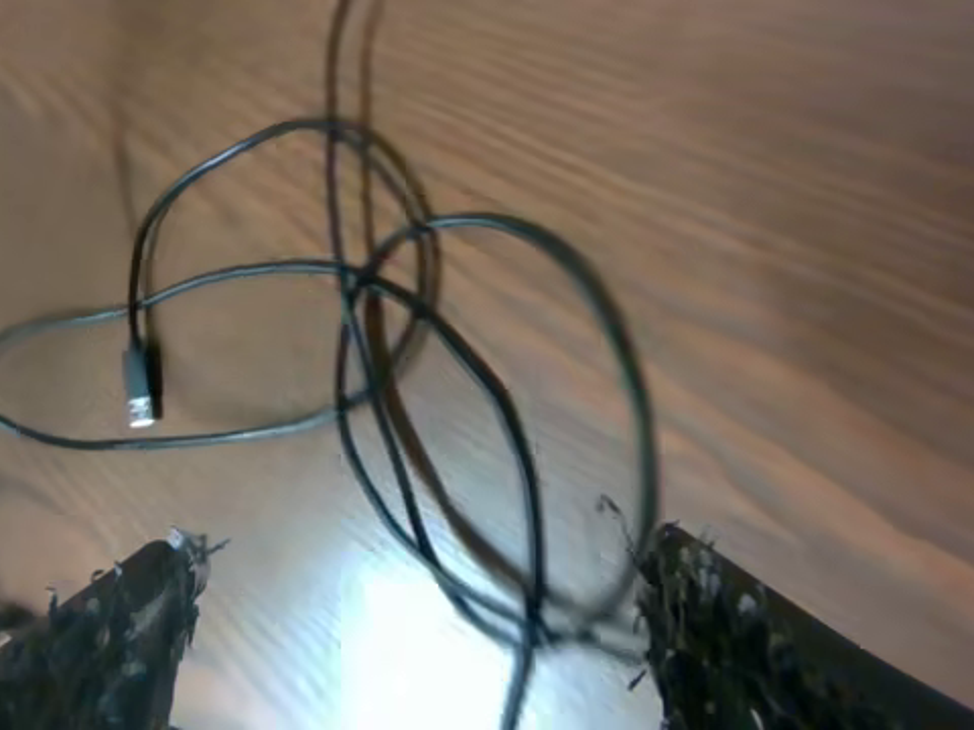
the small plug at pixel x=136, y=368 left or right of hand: left
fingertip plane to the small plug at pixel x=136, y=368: 233 mm
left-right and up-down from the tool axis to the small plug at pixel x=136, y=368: left: 137 mm / down: 72 mm
